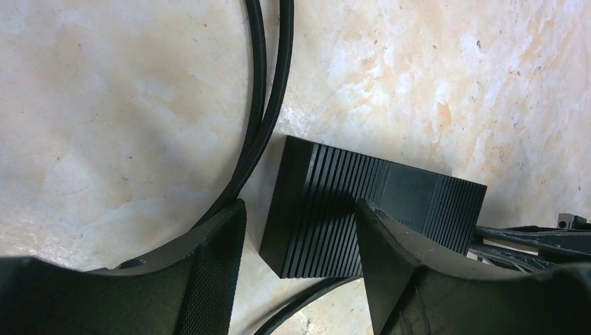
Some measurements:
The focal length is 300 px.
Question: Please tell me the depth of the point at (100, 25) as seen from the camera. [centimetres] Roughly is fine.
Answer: Approx. 11 centimetres.

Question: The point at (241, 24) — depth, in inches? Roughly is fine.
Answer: Approx. 5 inches.

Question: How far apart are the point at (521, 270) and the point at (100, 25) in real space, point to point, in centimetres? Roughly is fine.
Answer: Approx. 29 centimetres.

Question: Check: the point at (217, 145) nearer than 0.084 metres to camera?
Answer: No.

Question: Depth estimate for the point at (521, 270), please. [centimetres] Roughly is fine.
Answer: Approx. 21 centimetres.

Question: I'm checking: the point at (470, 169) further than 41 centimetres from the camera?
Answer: No.

